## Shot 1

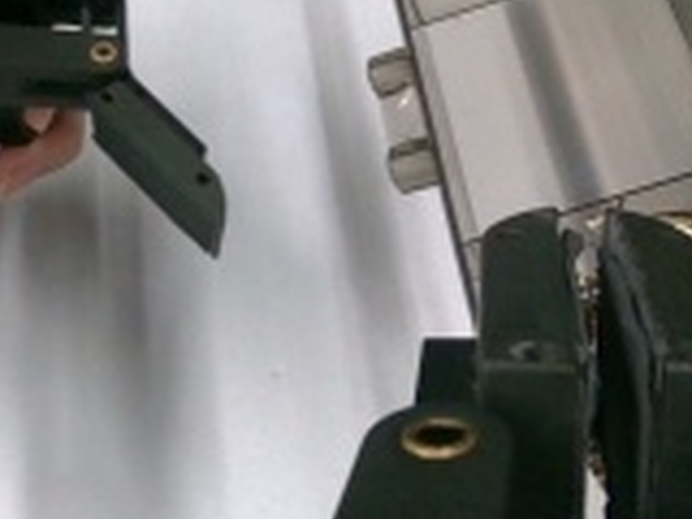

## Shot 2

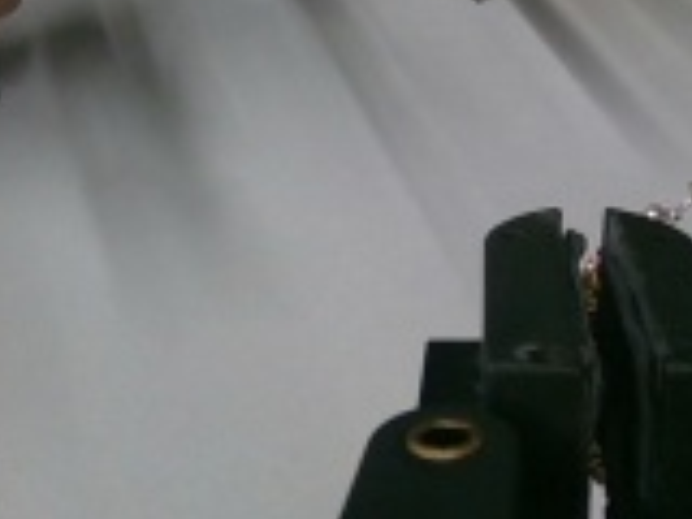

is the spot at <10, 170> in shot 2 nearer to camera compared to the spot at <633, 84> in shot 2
no
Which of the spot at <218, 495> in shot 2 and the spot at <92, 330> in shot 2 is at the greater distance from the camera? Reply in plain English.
My answer is the spot at <92, 330> in shot 2.
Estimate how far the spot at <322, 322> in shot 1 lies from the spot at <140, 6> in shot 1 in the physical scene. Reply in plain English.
Approximately 0.150 metres.
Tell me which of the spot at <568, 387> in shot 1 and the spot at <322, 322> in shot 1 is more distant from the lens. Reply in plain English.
The spot at <322, 322> in shot 1 lies farther out.
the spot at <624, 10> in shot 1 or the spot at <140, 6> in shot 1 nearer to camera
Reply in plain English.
It looks like the spot at <624, 10> in shot 1 is nearer.
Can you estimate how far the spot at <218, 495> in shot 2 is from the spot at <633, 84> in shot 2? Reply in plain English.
The distance is about 0.181 metres.
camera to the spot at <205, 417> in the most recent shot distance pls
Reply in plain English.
That's 0.294 metres.
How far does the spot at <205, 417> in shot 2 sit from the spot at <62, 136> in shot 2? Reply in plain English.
Just about 0.153 metres.
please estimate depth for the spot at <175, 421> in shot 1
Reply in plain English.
About 0.283 metres from the camera.
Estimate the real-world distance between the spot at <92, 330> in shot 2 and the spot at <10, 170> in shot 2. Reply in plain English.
My estimate is 0.096 metres.
